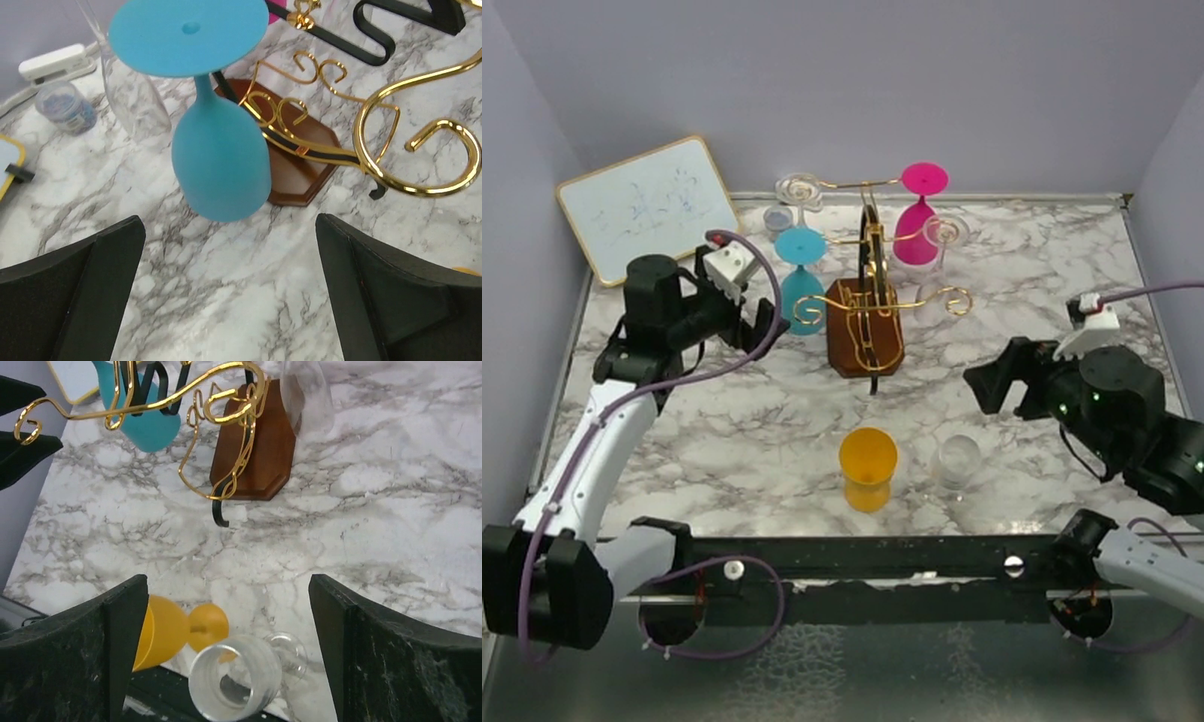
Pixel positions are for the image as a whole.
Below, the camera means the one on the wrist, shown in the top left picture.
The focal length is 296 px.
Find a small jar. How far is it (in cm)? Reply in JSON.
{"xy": [66, 105], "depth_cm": 39.8}
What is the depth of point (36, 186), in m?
0.408
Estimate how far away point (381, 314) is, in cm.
8.2
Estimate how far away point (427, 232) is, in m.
0.365
